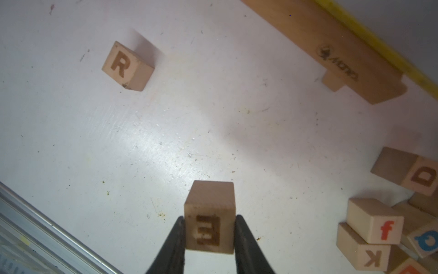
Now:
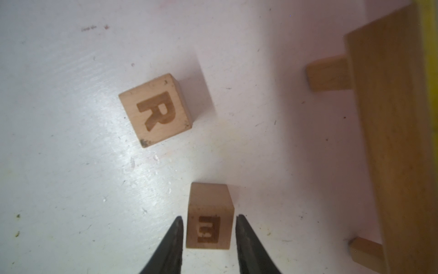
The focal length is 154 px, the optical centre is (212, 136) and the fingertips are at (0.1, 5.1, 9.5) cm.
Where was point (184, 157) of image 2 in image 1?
[162, 94]
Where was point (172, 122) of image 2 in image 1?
[130, 67]
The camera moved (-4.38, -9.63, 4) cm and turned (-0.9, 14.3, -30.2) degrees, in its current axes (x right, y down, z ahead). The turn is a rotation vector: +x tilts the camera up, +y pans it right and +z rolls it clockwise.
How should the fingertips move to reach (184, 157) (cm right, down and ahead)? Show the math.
Same point in image 1: (162, 94)
Lens distortion: small
Corrected for the turn = (162, 94) rotated by (0.9, -14.3, 30.2) degrees = (150, 55)
Shift in y = 55 - 157 = -102 px
Pixels from centre = 55 - 136 = -81 px
Depth = (focal length * move down - pixels from centre * move ahead) / shift = (154 * (-9.63) - (-81) * 4) / (-102) = (-1483.02 - (-324)) / (-102) = -1159.02 / (-102) = 11.4 cm
Right of the camera: about -2.1 cm
Down from the camera: about 1.4 cm
From the fingertips = (right, down, depth) - fingertips = (-2.1, 1.4, 11.4) - (0.1, 5.1, 9.5) = (-2.2, -3.7, 1.9) cm
Between the fingers? no
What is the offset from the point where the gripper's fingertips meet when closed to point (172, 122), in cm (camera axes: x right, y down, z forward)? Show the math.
Same point in image 1: (130, 67)
Lens distortion: small
Corrected for the turn = (130, 67) rotated by (0.9, -14.3, 30.2) degrees = (131, 6)
Shift in y = 6 - 122 = -116 px
Pixels from centre = 6 - 136 = -130 px
Depth = (focal length * move down - pixels from centre * move ahead) / shift = (154 * (-9.63) - (-130) * 4) / (-116) = (-1483.02 - (-520)) / (-116) = -963.02 / (-116) = 8.3 cm
Right of the camera = (x - centre x) * depth / focal length = (172 - 212) * 8.3 / 154 = -2.2 cm
Down from the camera = (y - centre y) * depth / focal length = (122 - 136) * 8.3 / 154 = -0.8 cm
From the fingertips = (right, down, depth) - fingertips = (-2.2, -0.8, 8.3) - (0.1, 5.1, 9.5) = (-2.3, -5.9, -1.2) cm
Between the fingers? no
